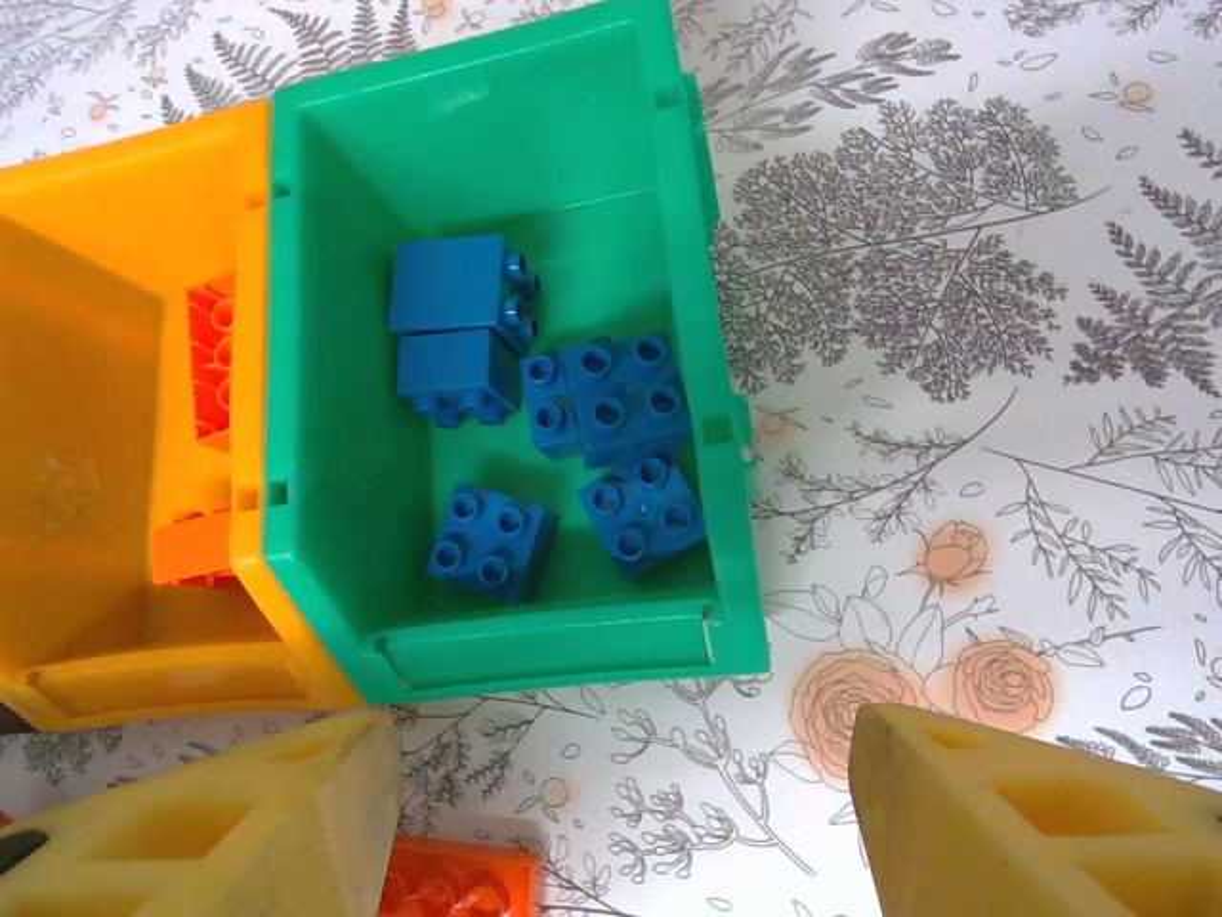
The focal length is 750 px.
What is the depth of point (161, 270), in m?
0.284
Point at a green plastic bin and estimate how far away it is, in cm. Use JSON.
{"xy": [554, 132], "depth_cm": 23.2}
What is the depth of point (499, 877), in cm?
22.5
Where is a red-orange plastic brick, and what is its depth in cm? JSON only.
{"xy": [210, 300], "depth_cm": 27.7}
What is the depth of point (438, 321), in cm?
24.0
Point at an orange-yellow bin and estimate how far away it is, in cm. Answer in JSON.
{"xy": [117, 228], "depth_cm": 25.7}
